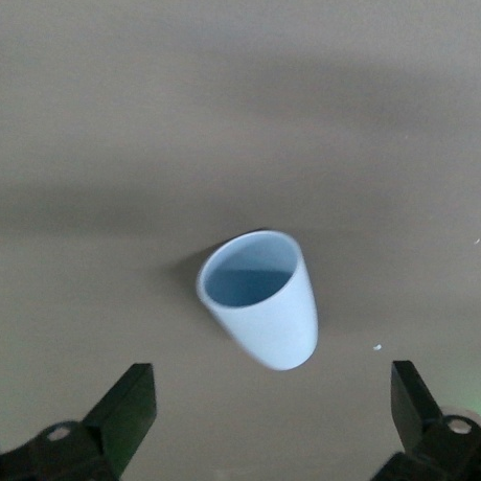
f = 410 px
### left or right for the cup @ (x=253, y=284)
Left, I think.

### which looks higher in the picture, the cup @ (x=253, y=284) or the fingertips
The cup @ (x=253, y=284) is higher in the picture.

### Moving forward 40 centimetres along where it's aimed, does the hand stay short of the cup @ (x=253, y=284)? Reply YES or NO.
NO

